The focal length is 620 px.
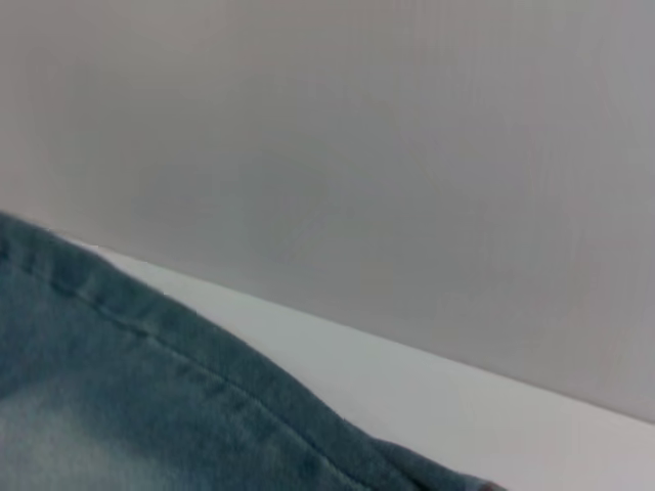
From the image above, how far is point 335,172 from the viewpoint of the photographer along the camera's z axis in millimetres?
364

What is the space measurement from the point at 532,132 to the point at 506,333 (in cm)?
11.8

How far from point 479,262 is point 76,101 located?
316mm

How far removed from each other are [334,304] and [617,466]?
0.617 feet

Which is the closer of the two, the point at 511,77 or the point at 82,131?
the point at 511,77

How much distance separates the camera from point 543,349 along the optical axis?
0.343 metres

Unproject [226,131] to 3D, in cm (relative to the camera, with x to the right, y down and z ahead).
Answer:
(-6.9, -7.4, 39.5)

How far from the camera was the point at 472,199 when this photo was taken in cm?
32.7

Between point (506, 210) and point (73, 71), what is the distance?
322 mm

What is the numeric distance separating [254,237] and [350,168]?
3.95 inches

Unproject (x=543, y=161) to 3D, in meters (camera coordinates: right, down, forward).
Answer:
(0.100, -0.041, 0.298)

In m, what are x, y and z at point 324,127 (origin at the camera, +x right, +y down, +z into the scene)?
(-0.005, -0.069, 0.355)

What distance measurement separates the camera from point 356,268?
0.389m

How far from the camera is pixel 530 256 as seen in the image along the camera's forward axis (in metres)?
0.323

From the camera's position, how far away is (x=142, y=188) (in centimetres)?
46.3

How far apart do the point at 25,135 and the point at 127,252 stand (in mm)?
126

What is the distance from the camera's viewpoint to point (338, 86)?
33.9cm

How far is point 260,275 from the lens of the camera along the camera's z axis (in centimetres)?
43.7

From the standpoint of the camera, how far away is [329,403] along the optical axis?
13.64 inches

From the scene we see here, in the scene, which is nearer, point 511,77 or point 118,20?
point 511,77

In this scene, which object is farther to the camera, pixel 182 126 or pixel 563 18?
pixel 182 126
